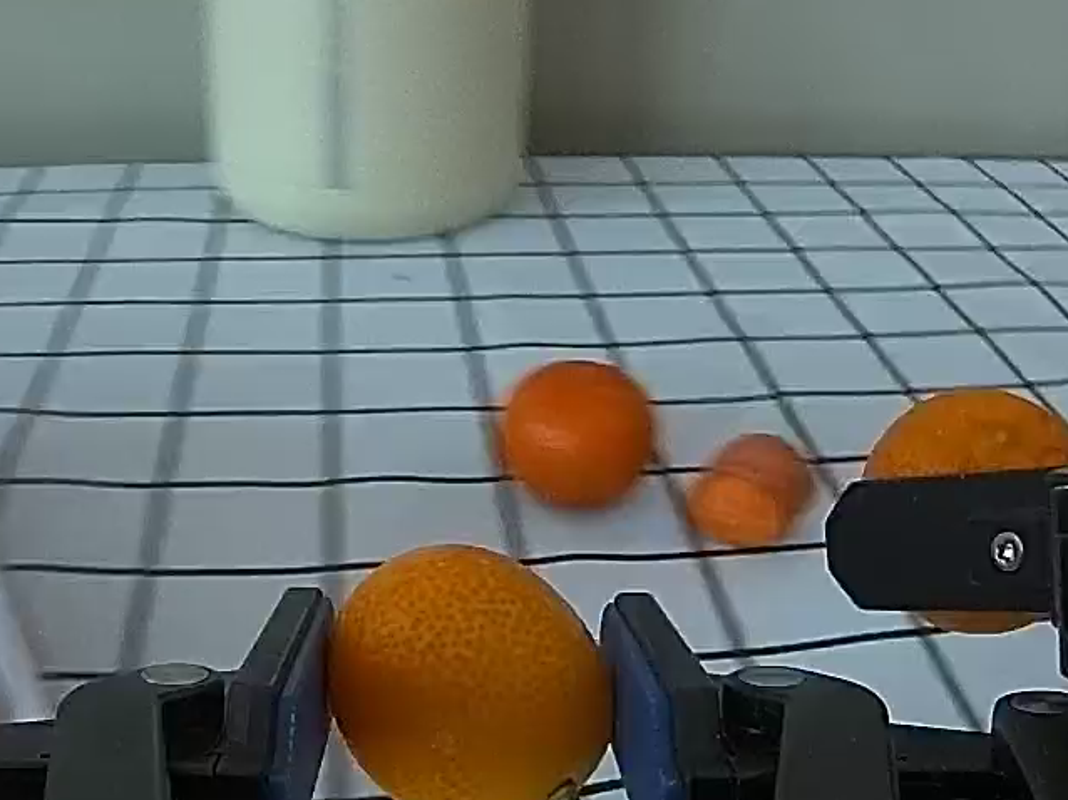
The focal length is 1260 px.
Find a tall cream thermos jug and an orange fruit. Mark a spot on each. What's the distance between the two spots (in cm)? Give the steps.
Tall cream thermos jug: pixel (365, 44), depth ≈ 45.8 cm
Orange fruit: pixel (467, 687), depth ≈ 12.8 cm
Offset across the image ≈ 14.7 cm
Depth offset = 45.8 - 12.8 = 33.0 cm
Total distance = √(offset across the image² + depth offset²) = √(14.7² + 33.0²) = 36.1 cm
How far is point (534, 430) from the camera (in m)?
0.321
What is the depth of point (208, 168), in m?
0.578
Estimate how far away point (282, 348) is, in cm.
41.4
